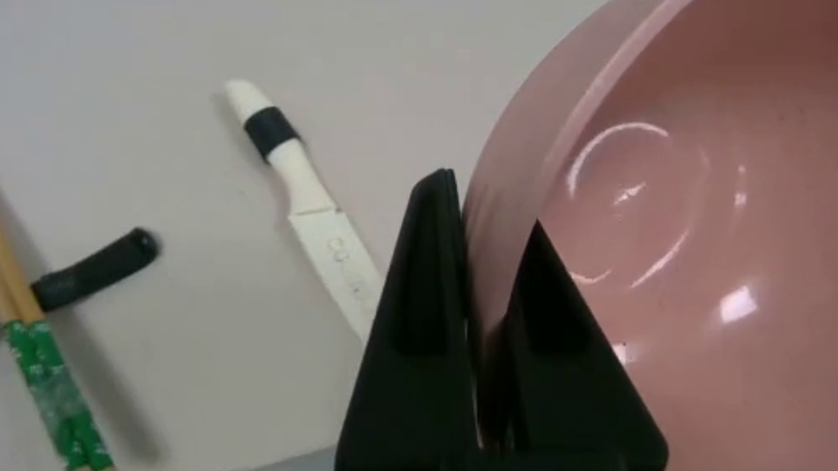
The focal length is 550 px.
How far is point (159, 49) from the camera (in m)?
0.342
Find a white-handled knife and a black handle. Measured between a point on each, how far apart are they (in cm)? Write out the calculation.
White-handled knife: at (304, 210), depth ≈ 28.7 cm
Black handle: at (103, 265), depth ≈ 25.9 cm
Difference in the image plane ≈ 9.3 cm
Depth difference = 28.7 − 25.9 = 2.8 cm
Total distance = √(difference in the image plane² + depth difference²) = √(9.3² + 2.8²) = 9.7 cm
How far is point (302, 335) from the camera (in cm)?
26.4
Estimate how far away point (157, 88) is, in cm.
32.7
